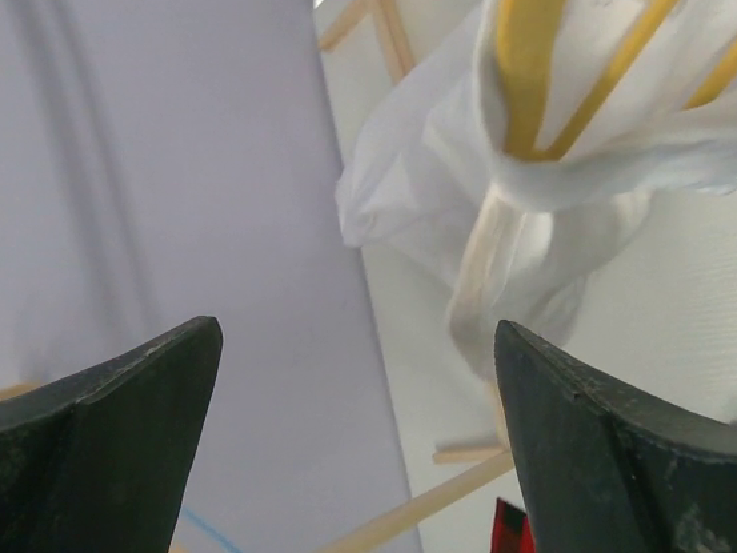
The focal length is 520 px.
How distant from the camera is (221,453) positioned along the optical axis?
57.0 centimetres

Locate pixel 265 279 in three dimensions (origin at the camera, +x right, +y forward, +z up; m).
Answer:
(-0.127, 0.651, -0.003)

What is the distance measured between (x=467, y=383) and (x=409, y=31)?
1.441ft

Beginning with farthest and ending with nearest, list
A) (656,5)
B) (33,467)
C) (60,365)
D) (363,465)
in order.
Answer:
1. (363,465)
2. (60,365)
3. (656,5)
4. (33,467)

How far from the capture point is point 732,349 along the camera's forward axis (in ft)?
1.354

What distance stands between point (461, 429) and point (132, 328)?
393 millimetres

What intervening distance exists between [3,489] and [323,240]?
65.6cm

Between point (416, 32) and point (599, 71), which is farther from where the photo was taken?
point (416, 32)

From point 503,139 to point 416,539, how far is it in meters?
0.656

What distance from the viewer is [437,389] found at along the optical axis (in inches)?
25.98

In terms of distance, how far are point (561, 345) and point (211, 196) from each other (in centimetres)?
43.2

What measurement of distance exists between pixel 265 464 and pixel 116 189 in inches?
13.61

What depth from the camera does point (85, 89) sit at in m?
0.563

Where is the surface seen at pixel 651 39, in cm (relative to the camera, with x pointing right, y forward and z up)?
(10.4, 18.8, 8.7)

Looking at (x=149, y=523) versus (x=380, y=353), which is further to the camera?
(x=380, y=353)

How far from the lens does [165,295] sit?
1.867 feet

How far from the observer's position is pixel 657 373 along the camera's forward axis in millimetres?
457

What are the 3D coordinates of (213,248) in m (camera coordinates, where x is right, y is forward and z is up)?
(-0.182, 0.617, 0.033)

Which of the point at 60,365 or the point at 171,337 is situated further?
the point at 60,365

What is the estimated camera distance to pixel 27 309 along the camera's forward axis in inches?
19.12

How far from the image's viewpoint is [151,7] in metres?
0.632

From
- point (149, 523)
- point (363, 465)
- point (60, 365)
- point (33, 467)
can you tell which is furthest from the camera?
point (363, 465)

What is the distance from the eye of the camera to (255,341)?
2.047 feet
